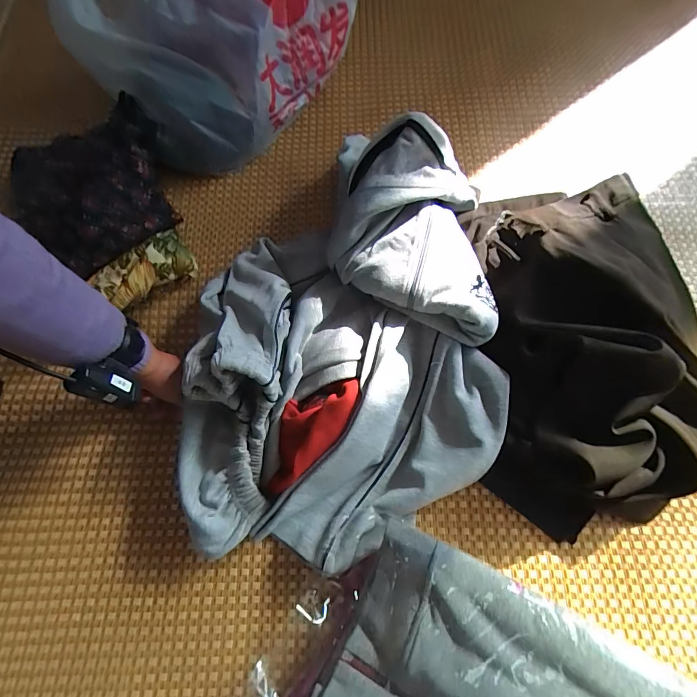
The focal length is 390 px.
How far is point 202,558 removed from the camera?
46.2cm

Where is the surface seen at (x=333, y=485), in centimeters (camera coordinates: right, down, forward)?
(-1.7, 15.8, 44.6)

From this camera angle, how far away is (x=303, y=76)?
0.606 m

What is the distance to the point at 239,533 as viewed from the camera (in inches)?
17.11

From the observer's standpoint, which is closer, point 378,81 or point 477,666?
point 477,666

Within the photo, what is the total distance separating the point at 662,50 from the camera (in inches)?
28.88

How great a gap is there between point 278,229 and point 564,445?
0.485 meters

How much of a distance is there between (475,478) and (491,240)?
0.301 metres

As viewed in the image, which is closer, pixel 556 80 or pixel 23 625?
pixel 23 625

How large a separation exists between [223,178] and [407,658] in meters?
0.675

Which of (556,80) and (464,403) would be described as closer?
(464,403)

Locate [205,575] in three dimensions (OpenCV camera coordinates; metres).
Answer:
(-0.168, 0.268, 0.455)

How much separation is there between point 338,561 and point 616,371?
1.178 feet

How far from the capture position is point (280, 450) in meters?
0.461

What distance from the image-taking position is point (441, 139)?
1.463 ft

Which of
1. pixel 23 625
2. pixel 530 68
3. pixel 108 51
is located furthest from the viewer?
pixel 530 68

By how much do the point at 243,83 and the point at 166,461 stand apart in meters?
0.537

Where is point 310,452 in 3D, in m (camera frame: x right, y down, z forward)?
(-0.042, 0.115, 0.425)

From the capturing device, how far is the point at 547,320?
446mm

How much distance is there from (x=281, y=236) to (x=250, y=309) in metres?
0.174

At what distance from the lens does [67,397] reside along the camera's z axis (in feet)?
1.737

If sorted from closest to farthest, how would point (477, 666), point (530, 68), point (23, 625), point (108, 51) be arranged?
point (477, 666) → point (23, 625) → point (108, 51) → point (530, 68)

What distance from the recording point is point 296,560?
46.2 cm
